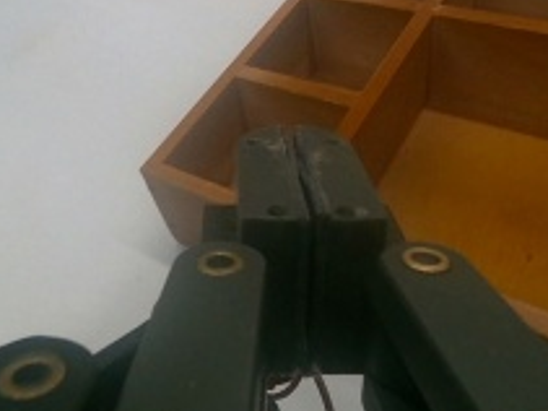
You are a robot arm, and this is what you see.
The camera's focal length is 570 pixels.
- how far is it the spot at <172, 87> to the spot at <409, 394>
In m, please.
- Around 0.278m
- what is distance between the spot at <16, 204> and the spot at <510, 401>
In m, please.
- Around 0.284m
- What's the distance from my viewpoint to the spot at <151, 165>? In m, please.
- Around 0.217m
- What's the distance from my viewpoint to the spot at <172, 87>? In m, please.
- Around 0.327m
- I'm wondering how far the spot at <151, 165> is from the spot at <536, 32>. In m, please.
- Around 0.161m
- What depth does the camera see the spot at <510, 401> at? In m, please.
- Around 0.053m
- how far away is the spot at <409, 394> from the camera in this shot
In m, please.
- Around 0.077m
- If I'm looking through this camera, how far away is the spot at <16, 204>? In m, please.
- Around 0.290m
